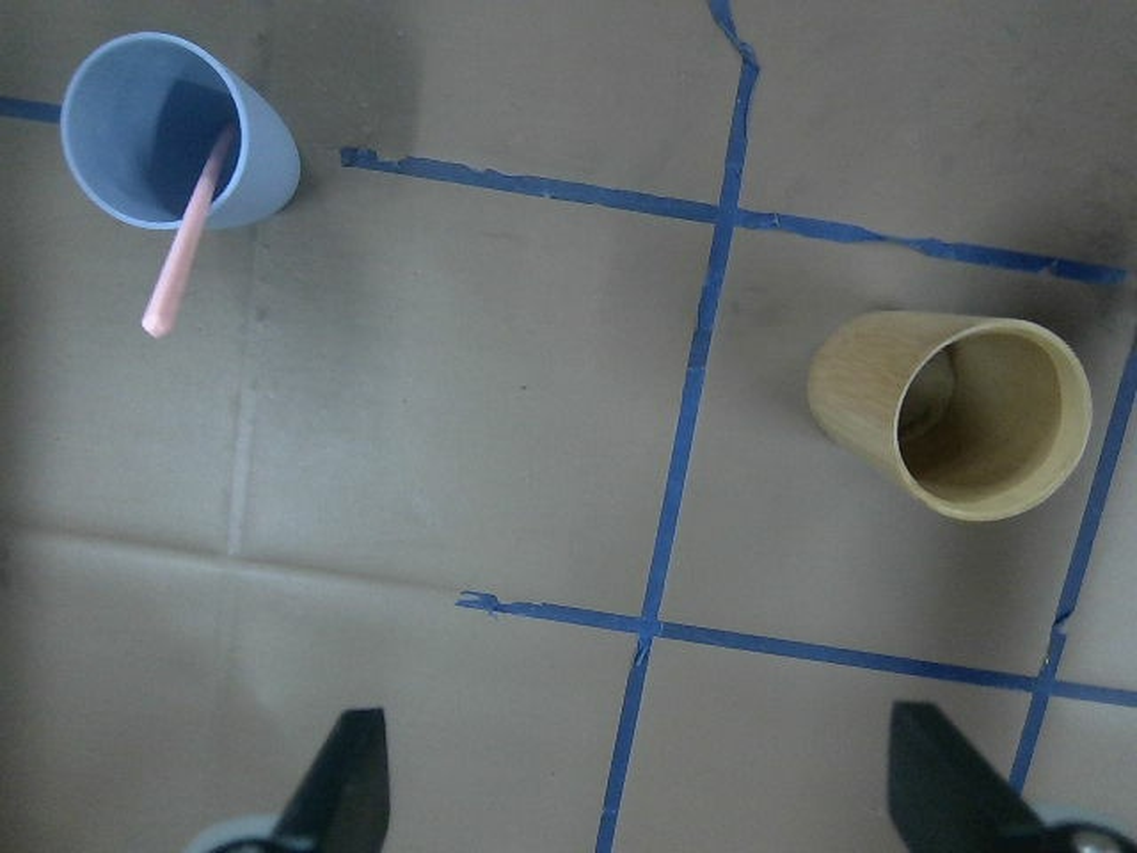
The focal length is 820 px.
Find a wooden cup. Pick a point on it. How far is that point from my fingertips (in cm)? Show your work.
Where the fingertips would meet: pixel (634, 729), depth ≈ 16.0 cm
Wooden cup: pixel (969, 409), depth ≈ 42.1 cm
Forward = object depth - fingertip depth = 42.1 - 16.0 = 26.1 cm
Right of the fingertips ≈ 18.9 cm
Down from the fingertips ≈ -6.6 cm
Distance = √(forward² + right² + down²) = √(26.1² + 18.9² + (-6.6)²) = 32.9 cm
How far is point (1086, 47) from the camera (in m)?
0.420
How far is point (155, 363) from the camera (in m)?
0.460
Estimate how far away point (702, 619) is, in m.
0.479
